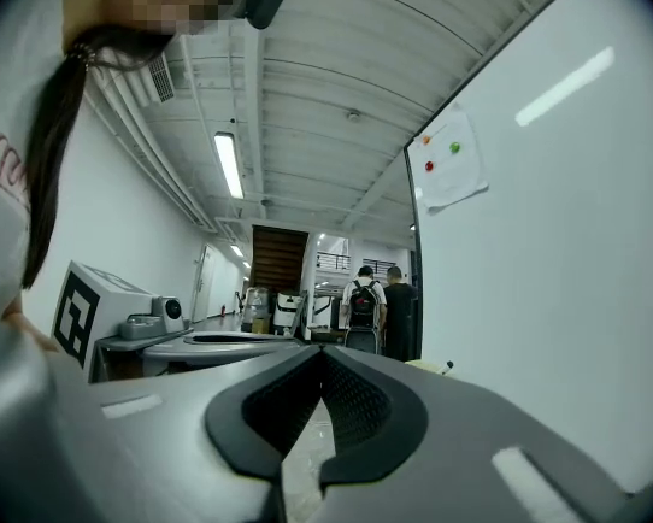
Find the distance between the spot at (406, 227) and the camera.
3.42 m

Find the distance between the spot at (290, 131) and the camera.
1.67 m

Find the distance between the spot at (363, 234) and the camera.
3.54 m

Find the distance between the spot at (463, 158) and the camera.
0.34 m

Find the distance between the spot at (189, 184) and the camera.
2.45 m

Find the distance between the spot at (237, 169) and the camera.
1.78 m

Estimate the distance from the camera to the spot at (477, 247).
0.31 m

